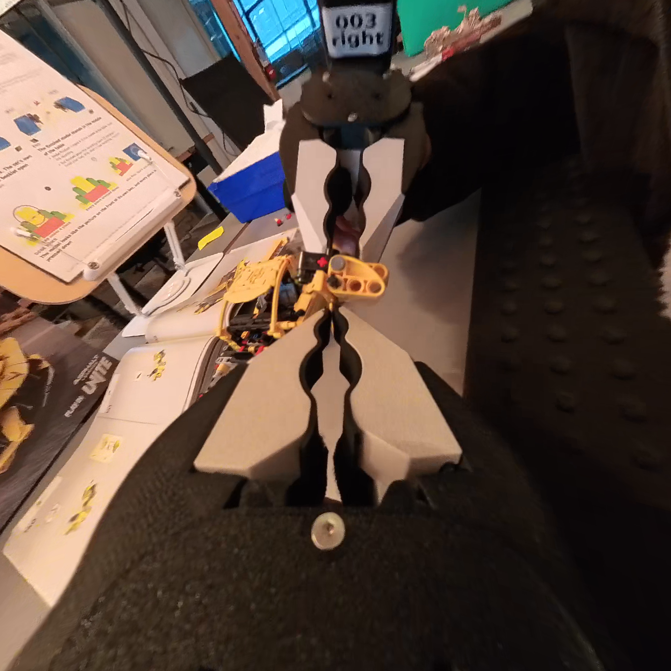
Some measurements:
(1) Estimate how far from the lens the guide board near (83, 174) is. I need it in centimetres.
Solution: 43.2 cm
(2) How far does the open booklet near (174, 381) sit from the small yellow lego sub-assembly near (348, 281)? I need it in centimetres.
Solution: 29.5 cm
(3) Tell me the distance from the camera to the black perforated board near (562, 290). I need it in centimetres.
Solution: 18.1 cm
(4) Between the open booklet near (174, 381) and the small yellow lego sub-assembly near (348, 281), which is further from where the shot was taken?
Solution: the open booklet
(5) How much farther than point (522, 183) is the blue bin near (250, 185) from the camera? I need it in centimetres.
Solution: 32.1 cm
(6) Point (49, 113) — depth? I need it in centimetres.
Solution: 42.5 cm
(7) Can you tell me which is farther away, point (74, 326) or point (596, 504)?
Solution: point (74, 326)
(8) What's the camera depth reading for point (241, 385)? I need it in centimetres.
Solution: 8.6 cm
